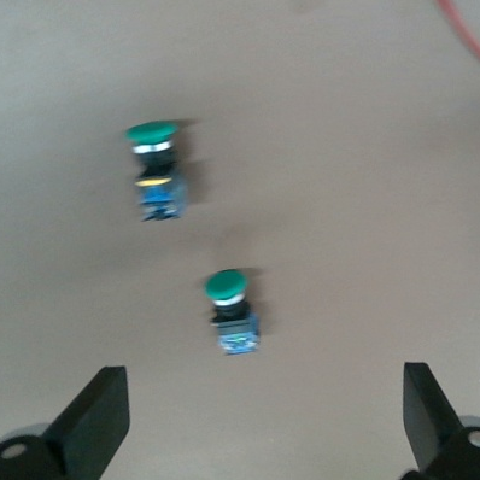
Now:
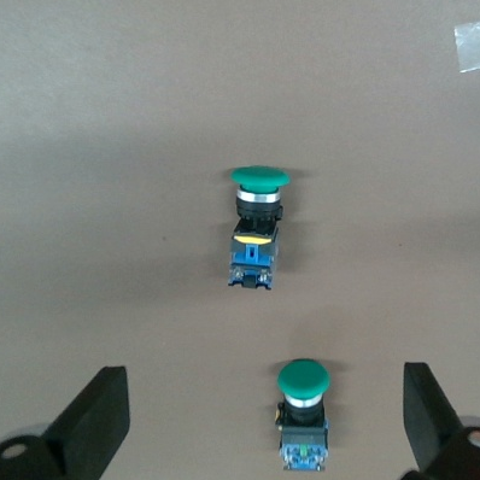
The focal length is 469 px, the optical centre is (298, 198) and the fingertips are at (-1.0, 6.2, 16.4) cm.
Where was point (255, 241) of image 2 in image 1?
[155, 182]
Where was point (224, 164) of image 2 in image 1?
[124, 125]
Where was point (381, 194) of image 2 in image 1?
[257, 128]
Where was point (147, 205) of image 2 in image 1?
[70, 169]
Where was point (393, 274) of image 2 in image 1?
[282, 191]
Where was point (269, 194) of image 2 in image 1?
[162, 143]
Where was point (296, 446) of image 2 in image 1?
[231, 336]
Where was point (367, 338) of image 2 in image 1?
[272, 245]
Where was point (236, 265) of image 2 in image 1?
[146, 204]
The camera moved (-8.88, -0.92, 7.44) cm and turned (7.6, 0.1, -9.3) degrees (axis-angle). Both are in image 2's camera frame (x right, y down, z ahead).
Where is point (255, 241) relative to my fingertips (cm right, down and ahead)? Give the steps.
Same point in image 1: (155, 182)
Lens distortion: small
With the camera's turn undone = (155, 182) rotated by (-7.6, -0.1, 9.3) degrees = (153, 221)
Parallax in x = 153 - 255 = -102 px
Pixels from centre = 153 - 298 = -145 px
Depth = (focal length × move right - pixels from centre × move ahead) / parallax = (469 × (-8.88) - (-145) × 7.44) / (-102) = (-4164.72 - (-1078.8)) / (-102) = -3085.92 / (-102) = 30.3 cm
Right of the camera = (x - centre x) × depth / focal length = (255 - 298) × 30.3 / 469 = -2.8 cm
Down from the camera = (y - centre y) × depth / focal length = (241 - 198) × 30.3 / 469 = 2.8 cm
From the fingertips = (right, down, depth) - fingertips = (-2.8, 2.8, 30.3) - (-1.0, 6.2, 16.4) = (-1.8, -3.4, 13.9) cm
Between the fingers? no
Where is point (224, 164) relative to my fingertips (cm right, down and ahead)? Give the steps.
Same point in image 1: (124, 125)
Lens distortion: small
With the camera's turn undone = (124, 125) rotated by (-7.6, -0.1, 9.3) degrees = (135, 161)
Parallax in x = 135 - 224 = -89 px
Pixels from centre = 135 - 298 = -163 px
Depth = (focal length × move right - pixels from centre × move ahead) / parallax = (469 × (-8.88) - (-163) × 7.44) / (-89) = (-4164.72 - (-1212.72)) / (-89) = -2952 / (-89) = 33.2 cm
Right of the camera = (x - centre x) × depth / focal length = (224 - 298) × 33.2 / 469 = -5.2 cm
Down from the camera = (y - centre y) × depth / focal length = (164 - 198) × 33.2 / 469 = -2.4 cm
From the fingertips = (right, down, depth) - fingertips = (-5.2, -2.4, 33.2) - (-1.0, 6.2, 16.4) = (-4.2, -8.6, 16.8) cm
Between the fingers? no
